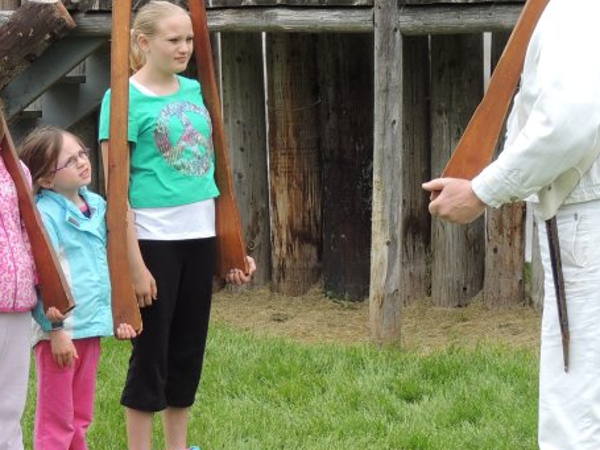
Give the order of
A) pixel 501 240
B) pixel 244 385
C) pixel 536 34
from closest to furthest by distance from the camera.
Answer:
1. pixel 536 34
2. pixel 244 385
3. pixel 501 240

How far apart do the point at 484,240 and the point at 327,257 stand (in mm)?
833

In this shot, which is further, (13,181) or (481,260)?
(481,260)

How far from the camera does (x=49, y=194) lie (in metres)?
4.75

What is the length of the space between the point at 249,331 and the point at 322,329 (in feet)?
1.20

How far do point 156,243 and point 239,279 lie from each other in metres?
0.33

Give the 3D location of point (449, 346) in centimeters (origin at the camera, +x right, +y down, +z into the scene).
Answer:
(67, 55, 663)

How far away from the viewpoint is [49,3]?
722cm

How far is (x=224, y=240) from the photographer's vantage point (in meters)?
4.98

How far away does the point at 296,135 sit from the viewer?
770cm

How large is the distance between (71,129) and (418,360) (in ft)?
9.48

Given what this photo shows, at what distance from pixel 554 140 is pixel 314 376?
2.79 metres

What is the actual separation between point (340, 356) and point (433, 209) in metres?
2.77

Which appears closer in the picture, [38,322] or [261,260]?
[38,322]

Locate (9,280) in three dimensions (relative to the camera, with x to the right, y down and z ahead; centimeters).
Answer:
(-88, 17, 438)

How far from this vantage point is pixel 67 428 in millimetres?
4673

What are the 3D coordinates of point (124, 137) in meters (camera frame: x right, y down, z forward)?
(-0.56, -0.28, 4.60)

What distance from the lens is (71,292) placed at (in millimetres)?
4623

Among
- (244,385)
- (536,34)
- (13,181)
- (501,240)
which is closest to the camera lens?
(536,34)

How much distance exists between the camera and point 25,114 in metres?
8.09

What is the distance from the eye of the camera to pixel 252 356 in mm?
6499

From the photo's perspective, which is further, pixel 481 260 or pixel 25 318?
pixel 481 260

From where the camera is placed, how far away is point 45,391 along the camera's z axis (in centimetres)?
463
